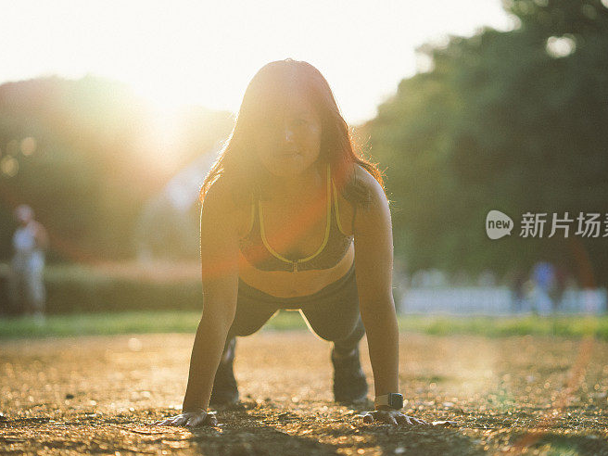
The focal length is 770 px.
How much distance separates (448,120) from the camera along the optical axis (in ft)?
97.1

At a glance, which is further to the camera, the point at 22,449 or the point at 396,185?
the point at 396,185

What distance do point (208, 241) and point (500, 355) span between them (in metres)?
5.30

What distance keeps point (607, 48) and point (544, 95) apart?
246 cm

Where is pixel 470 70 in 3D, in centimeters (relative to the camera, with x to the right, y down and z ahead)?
(600, -567, 2773)

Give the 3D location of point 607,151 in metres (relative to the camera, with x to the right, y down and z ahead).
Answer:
(9.28, -2.34, 23.44)

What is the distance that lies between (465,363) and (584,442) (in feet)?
14.5

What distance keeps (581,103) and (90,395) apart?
2160 cm

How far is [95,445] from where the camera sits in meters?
2.46

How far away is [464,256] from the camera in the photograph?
31044 millimetres

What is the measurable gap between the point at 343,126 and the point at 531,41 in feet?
82.9

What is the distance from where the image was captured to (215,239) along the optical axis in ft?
9.67

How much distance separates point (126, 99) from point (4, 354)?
26156 mm

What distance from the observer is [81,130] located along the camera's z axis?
31891mm

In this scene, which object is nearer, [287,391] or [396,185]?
[287,391]

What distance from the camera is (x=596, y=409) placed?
3.69 m

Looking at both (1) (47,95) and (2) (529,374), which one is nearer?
(2) (529,374)

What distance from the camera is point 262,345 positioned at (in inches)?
376

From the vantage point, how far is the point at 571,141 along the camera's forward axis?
24.2m

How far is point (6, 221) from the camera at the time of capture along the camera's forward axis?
30130mm

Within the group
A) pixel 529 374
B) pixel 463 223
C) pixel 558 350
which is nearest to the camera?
pixel 529 374

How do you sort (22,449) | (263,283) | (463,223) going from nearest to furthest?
(22,449)
(263,283)
(463,223)

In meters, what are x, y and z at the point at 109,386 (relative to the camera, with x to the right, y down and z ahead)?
(-1.27, 1.04, 5.10)
